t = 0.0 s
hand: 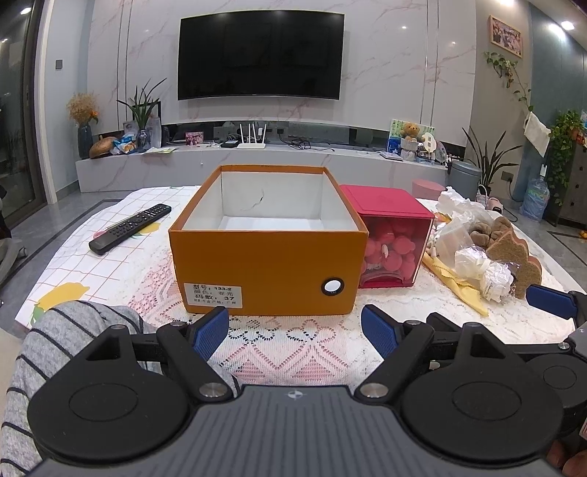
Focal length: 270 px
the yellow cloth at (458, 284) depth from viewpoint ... 0.39 m
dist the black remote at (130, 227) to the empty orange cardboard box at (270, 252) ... 0.35 m
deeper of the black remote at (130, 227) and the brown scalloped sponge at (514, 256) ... the black remote
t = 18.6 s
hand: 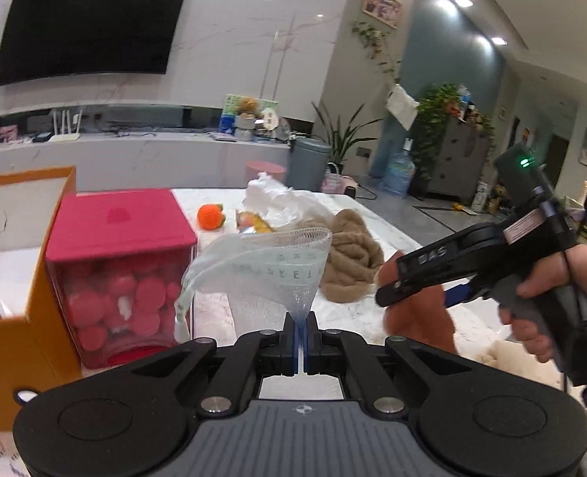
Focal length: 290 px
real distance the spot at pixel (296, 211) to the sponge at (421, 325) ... 0.23 m
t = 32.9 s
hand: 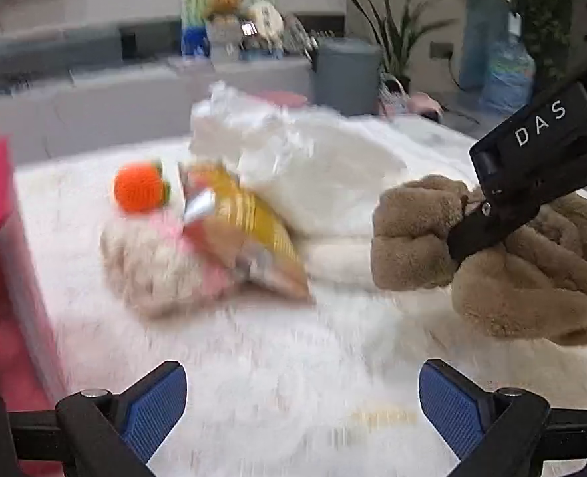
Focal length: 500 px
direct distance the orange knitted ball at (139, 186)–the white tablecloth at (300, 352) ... 0.21 m
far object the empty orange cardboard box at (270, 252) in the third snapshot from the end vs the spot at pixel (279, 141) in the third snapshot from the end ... the spot at pixel (279, 141) in the third snapshot from the end
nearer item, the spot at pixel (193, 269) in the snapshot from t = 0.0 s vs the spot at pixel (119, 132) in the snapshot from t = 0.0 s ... the spot at pixel (193, 269) in the snapshot from t = 0.0 s
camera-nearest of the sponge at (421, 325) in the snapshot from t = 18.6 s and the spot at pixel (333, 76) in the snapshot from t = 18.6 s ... the sponge at (421, 325) in the snapshot from t = 18.6 s
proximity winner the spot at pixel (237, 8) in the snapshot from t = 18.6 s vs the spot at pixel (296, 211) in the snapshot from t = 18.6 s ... the spot at pixel (296, 211) in the snapshot from t = 18.6 s
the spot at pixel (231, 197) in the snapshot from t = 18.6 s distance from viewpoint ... 0.61 m
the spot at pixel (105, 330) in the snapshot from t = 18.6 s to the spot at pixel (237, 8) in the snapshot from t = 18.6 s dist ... 1.97 m
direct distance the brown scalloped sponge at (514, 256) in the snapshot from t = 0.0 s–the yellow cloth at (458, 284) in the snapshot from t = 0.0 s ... 0.12 m
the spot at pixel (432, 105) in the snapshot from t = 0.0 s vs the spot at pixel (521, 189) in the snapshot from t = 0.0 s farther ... the spot at pixel (521, 189) in the snapshot from t = 0.0 s
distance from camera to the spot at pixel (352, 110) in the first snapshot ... 1.79 m
